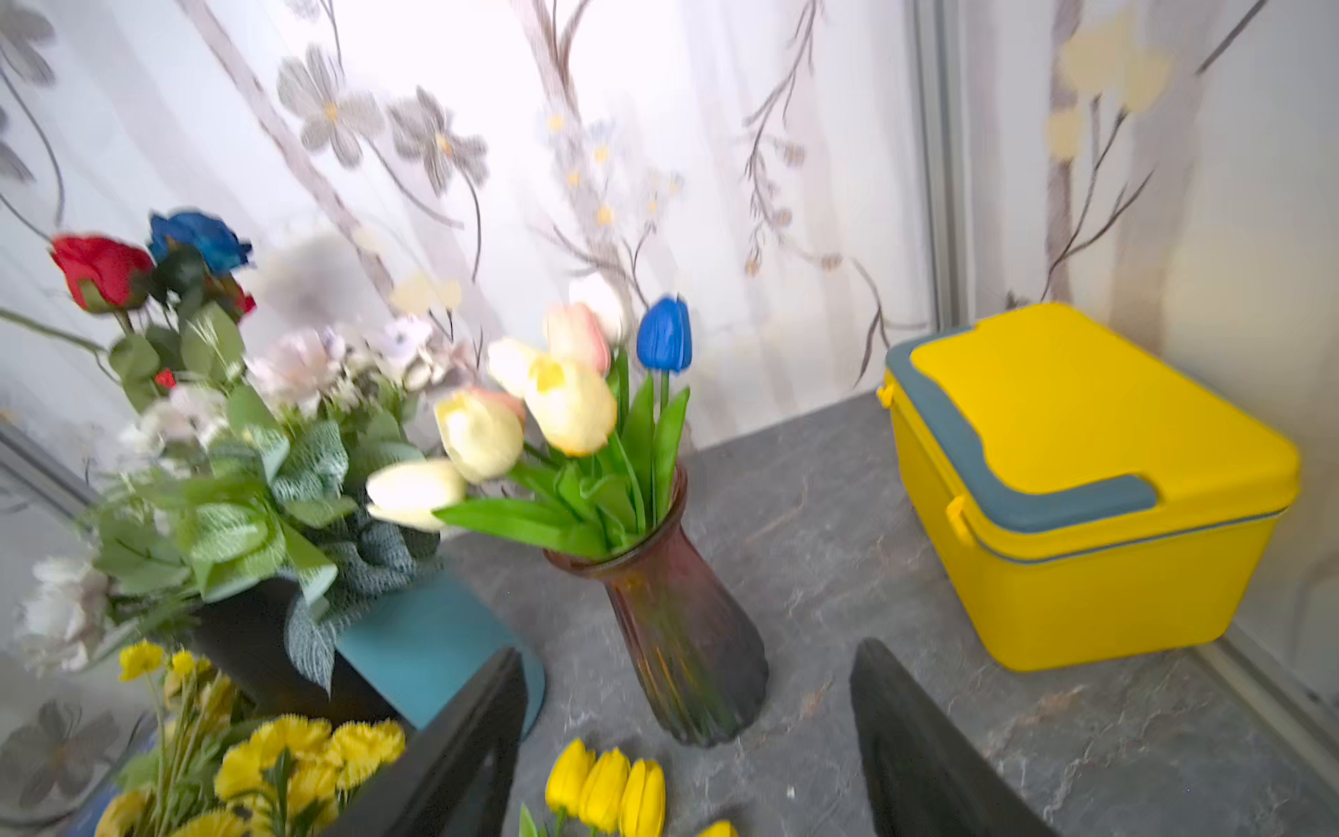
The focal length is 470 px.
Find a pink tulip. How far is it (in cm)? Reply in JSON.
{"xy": [574, 333], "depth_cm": 25.8}
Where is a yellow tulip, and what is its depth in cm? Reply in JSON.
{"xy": [644, 794], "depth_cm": 33.9}
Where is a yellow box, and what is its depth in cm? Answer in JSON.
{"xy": [1099, 489], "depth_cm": 26.2}
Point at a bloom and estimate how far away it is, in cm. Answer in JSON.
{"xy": [411, 489], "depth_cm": 23.0}
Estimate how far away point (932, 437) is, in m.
0.351
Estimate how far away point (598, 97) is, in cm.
50.4
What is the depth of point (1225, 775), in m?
0.269
